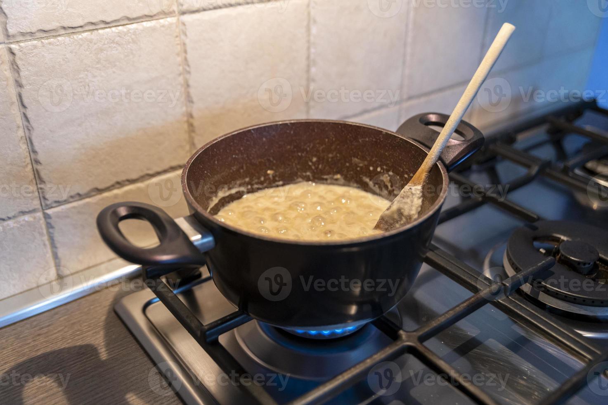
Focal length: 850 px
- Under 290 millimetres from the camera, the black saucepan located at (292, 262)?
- No.
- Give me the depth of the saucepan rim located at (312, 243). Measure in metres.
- Approximately 0.688 metres.
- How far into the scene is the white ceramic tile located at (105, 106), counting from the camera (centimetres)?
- Approximately 84.6 centimetres.
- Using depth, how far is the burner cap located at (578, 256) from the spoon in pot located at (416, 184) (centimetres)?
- Approximately 18.6 centimetres.
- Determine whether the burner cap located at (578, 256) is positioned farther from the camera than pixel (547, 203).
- No.
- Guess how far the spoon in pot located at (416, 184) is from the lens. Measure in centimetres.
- Approximately 83.3 centimetres.
